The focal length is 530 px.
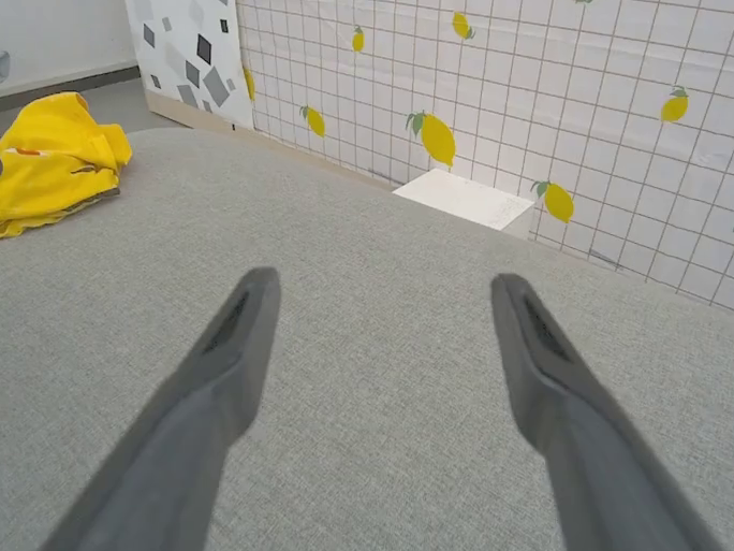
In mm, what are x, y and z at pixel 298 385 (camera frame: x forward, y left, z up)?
(294, 36, -59)

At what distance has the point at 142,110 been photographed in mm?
1687

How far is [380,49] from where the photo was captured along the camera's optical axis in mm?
993

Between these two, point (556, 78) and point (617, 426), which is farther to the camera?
point (556, 78)

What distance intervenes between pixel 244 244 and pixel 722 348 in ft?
1.088

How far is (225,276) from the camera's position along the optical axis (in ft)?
1.221

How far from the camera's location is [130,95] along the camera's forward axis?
1.816m

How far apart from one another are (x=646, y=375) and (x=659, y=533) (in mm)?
276

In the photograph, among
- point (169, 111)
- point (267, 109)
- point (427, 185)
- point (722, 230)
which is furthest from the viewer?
point (169, 111)

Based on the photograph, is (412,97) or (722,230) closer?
(722,230)

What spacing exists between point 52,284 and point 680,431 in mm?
396

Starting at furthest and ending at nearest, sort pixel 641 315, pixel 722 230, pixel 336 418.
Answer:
1. pixel 722 230
2. pixel 641 315
3. pixel 336 418

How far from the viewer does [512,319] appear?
0.098 metres

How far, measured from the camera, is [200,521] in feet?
0.248

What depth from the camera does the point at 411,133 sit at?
3.409 ft

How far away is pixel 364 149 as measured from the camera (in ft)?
3.748

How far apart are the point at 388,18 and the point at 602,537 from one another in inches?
40.07

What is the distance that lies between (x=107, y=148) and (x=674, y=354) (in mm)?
479

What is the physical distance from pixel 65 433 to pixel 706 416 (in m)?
0.332

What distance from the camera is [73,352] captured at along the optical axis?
31.6cm

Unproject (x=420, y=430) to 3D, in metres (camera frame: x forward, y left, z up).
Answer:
(0.271, -0.027, -0.077)

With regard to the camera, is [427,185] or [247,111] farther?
[247,111]

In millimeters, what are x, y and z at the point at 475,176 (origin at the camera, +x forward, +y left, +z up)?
(992, -209, 187)
